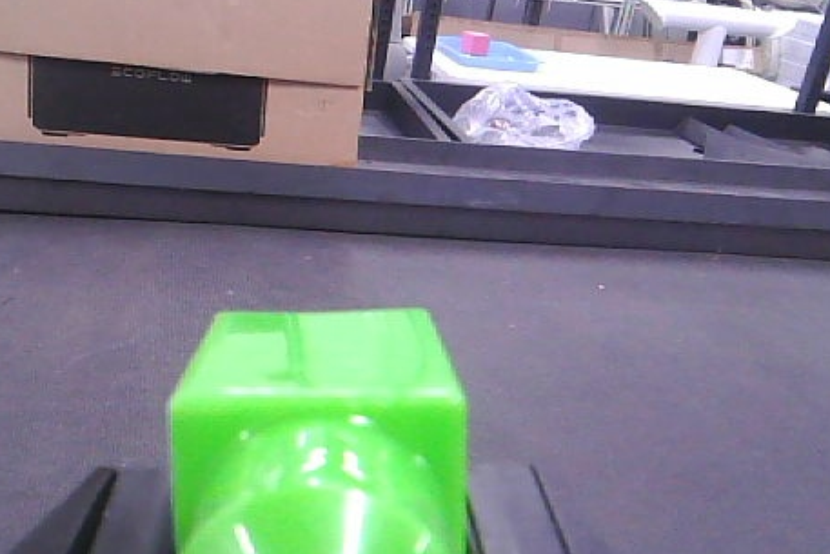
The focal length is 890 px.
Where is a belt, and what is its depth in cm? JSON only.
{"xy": [692, 385], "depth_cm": 76.7}
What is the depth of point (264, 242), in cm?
93.0
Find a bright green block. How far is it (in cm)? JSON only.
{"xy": [315, 422], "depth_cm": 8.9}
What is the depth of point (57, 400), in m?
0.633
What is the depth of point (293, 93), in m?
0.935
